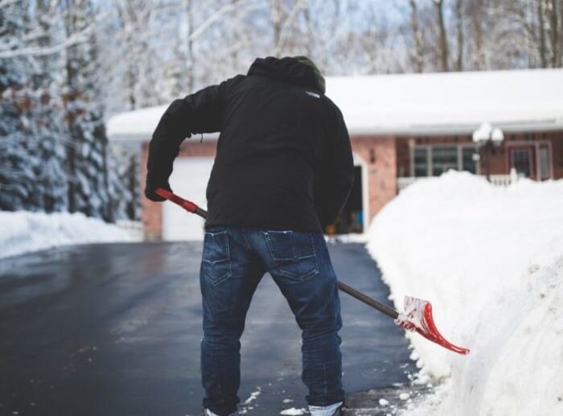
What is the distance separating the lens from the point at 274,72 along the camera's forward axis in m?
2.91

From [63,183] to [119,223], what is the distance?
29.2 ft

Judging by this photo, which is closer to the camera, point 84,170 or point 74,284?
point 74,284

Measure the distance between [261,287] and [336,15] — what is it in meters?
28.6

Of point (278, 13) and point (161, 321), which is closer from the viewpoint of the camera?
point (161, 321)

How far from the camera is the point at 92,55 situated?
28484 millimetres

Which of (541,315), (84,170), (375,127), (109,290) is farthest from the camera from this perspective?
(84,170)

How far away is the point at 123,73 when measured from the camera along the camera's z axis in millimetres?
29703

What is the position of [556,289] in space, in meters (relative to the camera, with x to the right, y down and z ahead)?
(1.07, 0.32, 2.46)

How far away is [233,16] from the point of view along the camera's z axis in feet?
104

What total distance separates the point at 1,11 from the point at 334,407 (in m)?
22.3

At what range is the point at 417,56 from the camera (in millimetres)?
33344

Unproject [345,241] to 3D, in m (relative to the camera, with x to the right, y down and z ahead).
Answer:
(1.41, 0.74, 13.85)

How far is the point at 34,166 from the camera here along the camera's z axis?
2612cm

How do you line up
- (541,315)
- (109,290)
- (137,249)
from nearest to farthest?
(541,315), (109,290), (137,249)

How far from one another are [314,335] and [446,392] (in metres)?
1.14

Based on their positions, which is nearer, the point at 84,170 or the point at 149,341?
the point at 149,341

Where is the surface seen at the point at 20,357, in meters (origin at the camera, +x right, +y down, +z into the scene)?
(-1.88, 1.08, 4.54)

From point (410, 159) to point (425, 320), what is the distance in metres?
17.0

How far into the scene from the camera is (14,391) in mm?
3744

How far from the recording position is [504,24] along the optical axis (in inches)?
1247

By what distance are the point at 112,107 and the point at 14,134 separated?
6.01m

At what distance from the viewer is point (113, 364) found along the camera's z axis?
436 centimetres
